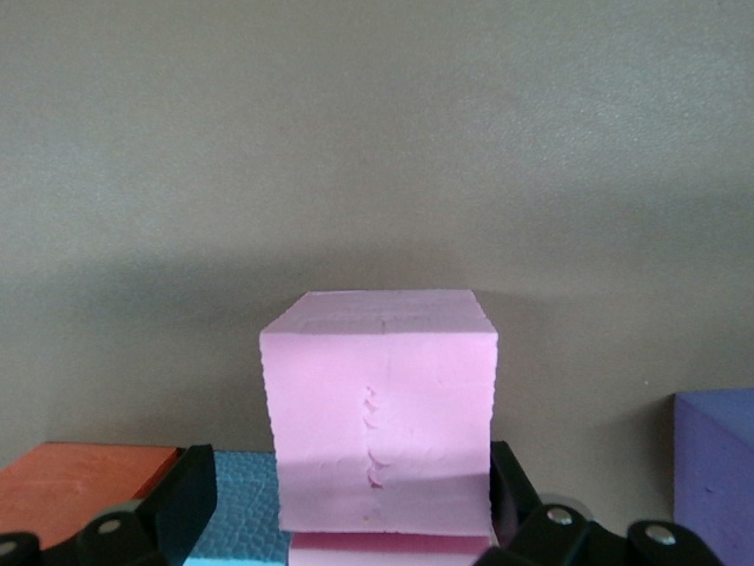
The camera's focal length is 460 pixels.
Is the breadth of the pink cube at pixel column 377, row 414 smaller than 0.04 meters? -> Nope
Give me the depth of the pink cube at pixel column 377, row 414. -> 0.123 meters from the camera.
